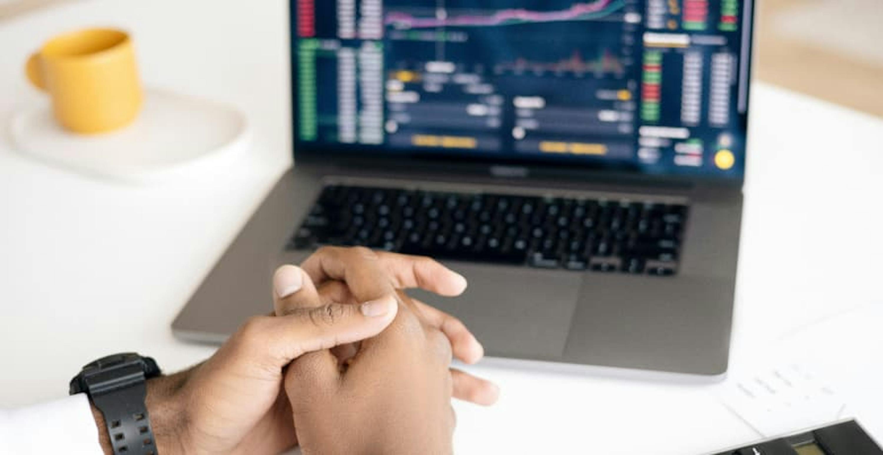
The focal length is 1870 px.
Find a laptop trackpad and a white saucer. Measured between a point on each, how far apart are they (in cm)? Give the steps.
Laptop trackpad: at (513, 308), depth ~ 124.1 cm
White saucer: at (139, 141), depth ~ 147.1 cm
Gap across the image ~ 31.0 cm
Depth gap = 147.1 - 124.1 = 23.0 cm
Distance = sqrt(gap across the image**2 + depth gap**2) = sqrt(31.0**2 + 23.0**2) = 38.6 cm
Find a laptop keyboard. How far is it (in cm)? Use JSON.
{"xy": [500, 227], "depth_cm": 133.2}
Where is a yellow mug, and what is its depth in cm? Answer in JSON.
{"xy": [89, 79], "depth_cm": 144.9}
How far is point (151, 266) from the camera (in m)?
1.320
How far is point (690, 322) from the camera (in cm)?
121.7
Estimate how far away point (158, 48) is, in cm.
164.6
